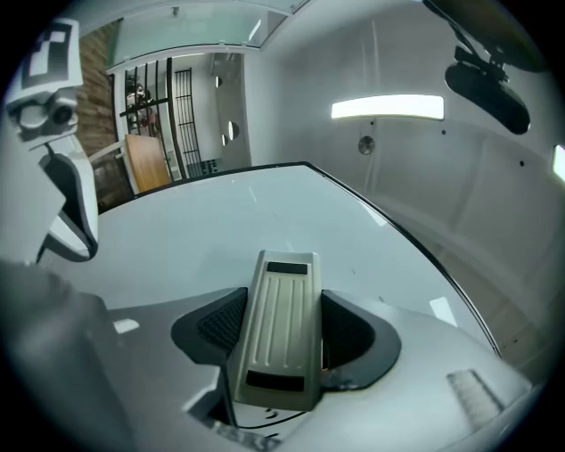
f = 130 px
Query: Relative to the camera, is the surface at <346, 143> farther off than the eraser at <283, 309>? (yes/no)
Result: yes
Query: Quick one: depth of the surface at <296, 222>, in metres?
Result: The depth is 0.192 m.
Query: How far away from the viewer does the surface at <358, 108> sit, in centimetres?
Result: The surface at <358, 108> sits about 98.6 cm away.
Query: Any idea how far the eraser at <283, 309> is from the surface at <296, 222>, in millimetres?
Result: About 128 mm, straight-line.
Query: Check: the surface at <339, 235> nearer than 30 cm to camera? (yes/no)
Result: yes
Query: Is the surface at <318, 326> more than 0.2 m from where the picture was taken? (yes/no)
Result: no
